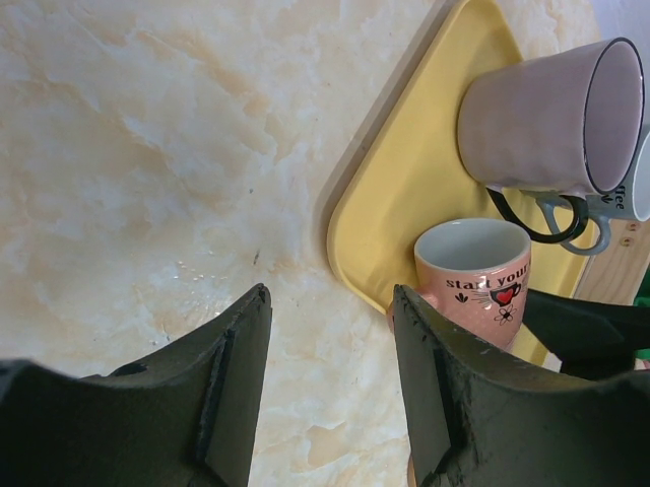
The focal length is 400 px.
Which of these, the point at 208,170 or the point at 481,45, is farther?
the point at 481,45

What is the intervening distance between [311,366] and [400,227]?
0.104m

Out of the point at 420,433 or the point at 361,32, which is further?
the point at 361,32

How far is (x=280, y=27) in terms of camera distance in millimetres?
193

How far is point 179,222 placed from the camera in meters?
0.177

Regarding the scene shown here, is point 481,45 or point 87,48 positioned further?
point 481,45

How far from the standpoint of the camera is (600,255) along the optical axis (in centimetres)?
45.6

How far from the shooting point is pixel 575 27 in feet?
1.200

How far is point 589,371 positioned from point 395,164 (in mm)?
200

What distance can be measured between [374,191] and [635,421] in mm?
212

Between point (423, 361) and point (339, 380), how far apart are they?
163 millimetres

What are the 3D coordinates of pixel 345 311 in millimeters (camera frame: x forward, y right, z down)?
(245, 10, 42)

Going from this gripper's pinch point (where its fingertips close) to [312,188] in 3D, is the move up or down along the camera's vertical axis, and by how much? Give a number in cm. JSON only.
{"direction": "up", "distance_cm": 5.0}

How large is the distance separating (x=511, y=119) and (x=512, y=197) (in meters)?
0.122

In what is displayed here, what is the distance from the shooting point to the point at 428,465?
9.5 cm

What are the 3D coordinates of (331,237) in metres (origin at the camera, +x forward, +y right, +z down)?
(0.222, 0.001, -0.004)

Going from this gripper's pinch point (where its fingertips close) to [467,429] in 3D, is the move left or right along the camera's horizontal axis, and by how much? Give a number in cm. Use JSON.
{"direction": "right", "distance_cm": 2.2}

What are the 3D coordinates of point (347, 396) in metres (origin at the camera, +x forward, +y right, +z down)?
(0.256, 0.011, 0.098)

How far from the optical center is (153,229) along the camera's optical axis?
0.171 metres

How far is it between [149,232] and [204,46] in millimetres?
85

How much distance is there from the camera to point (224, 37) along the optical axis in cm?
17.7

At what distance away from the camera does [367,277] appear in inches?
9.73

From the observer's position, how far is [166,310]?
179mm

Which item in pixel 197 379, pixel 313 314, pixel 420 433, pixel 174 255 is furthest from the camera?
pixel 313 314

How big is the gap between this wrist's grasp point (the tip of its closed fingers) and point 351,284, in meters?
0.089

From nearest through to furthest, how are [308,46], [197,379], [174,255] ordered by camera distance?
[197,379] < [174,255] < [308,46]

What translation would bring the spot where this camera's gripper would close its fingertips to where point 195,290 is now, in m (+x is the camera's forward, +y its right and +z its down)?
(0.037, -0.064, 0.003)
